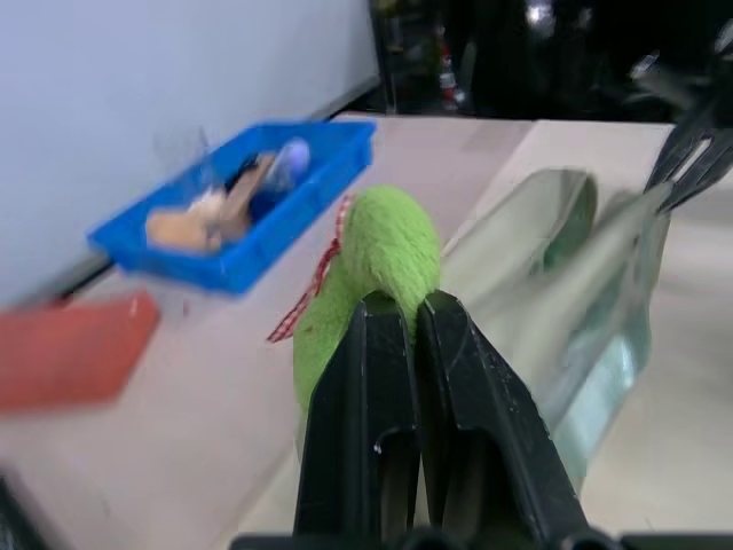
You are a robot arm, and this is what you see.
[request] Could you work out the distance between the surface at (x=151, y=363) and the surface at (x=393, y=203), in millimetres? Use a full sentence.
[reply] Going straight from the surface at (x=151, y=363) to the surface at (x=393, y=203) covers 413 mm.
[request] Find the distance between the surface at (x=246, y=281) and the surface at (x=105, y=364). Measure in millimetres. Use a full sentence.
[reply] The vector from the surface at (x=246, y=281) to the surface at (x=105, y=364) has a length of 155 mm.
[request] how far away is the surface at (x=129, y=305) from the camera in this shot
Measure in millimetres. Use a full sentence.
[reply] Along the camera's viewing axis, the surface at (x=129, y=305) is 458 mm out.
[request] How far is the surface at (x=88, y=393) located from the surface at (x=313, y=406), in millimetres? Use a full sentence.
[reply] As the crow flies, the surface at (x=88, y=393) to the surface at (x=313, y=406) is 417 mm.
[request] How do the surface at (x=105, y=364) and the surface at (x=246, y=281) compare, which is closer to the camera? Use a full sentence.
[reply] Weighing the surface at (x=105, y=364) against the surface at (x=246, y=281) for camera distance, the nearer is the surface at (x=105, y=364).
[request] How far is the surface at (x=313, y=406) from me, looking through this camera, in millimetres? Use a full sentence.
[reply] Relative to the camera, the surface at (x=313, y=406) sits at a depth of 66 mm.
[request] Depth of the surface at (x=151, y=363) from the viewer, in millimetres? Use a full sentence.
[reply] Along the camera's viewing axis, the surface at (x=151, y=363) is 441 mm out.
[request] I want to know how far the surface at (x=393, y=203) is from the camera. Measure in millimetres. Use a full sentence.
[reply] Along the camera's viewing axis, the surface at (x=393, y=203) is 103 mm out.
